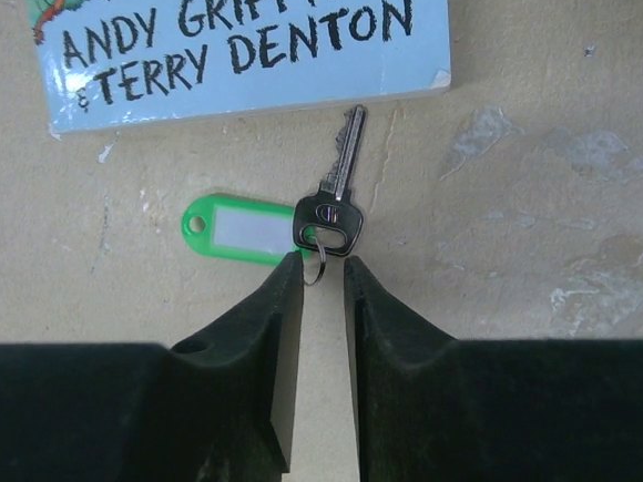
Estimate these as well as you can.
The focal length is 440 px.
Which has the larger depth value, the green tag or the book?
green tag
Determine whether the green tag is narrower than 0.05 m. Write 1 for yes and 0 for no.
1
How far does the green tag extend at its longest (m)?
0.041
